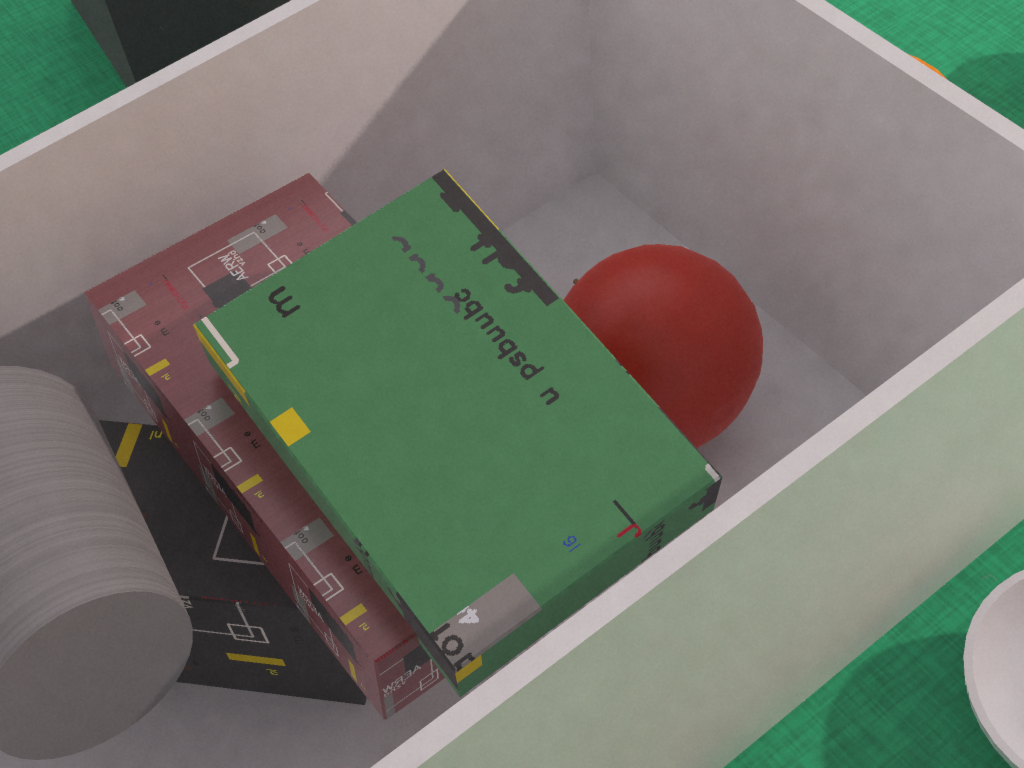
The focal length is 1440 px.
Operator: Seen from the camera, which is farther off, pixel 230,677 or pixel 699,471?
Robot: pixel 230,677
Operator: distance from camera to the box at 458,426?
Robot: about 43.0 cm
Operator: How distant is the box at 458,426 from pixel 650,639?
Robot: about 9.0 cm
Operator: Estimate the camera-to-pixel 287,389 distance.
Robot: about 43.7 cm
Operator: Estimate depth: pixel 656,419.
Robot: about 43.0 cm
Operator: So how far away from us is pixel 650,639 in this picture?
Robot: about 38.2 cm
